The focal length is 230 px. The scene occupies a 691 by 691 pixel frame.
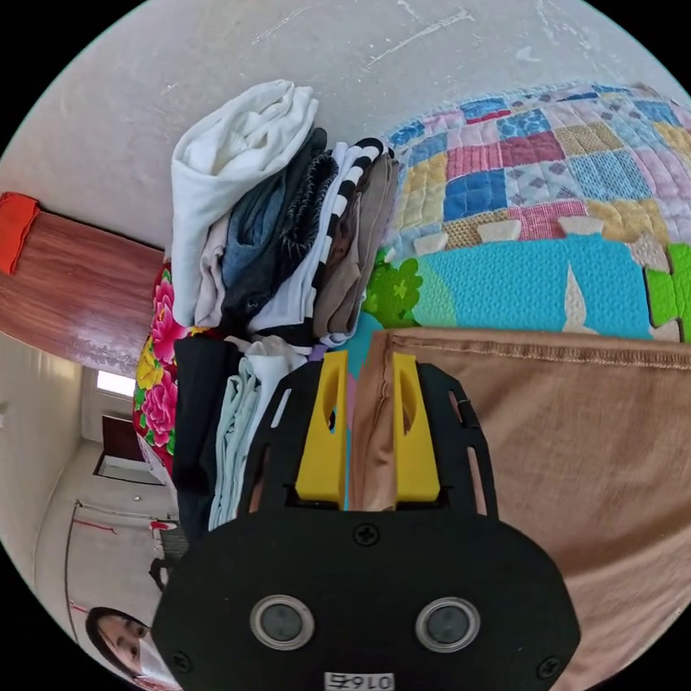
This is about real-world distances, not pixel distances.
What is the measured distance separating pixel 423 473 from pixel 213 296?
14.58 inches

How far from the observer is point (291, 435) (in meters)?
0.07

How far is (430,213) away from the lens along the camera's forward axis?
0.29 meters

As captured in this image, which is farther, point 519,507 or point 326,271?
point 326,271

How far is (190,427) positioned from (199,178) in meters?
0.26

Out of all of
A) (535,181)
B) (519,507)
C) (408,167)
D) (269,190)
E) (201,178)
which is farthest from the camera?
(408,167)

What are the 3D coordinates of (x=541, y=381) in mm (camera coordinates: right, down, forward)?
(157, 28, 143)

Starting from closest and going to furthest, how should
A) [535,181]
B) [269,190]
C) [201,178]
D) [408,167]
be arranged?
1. [201,178]
2. [535,181]
3. [269,190]
4. [408,167]

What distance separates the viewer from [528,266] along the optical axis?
0.557 ft

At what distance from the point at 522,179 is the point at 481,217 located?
0.08 m

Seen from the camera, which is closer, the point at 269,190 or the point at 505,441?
the point at 505,441

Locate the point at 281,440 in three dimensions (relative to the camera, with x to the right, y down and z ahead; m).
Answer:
(-0.022, 0.032, 0.073)

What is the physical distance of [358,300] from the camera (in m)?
0.32

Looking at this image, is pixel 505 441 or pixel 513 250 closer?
pixel 505 441

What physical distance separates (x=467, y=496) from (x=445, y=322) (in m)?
0.20

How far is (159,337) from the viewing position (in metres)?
0.74

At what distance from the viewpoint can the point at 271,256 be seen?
28.3 cm

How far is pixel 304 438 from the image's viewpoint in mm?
74

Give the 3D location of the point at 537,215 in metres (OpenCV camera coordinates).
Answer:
(0.201, -0.143, 0.172)

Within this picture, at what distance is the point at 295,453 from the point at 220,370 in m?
0.24

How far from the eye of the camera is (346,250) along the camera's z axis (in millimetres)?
320

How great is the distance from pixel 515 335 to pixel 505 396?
0.05m

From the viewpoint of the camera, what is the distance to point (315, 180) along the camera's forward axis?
1.032 feet
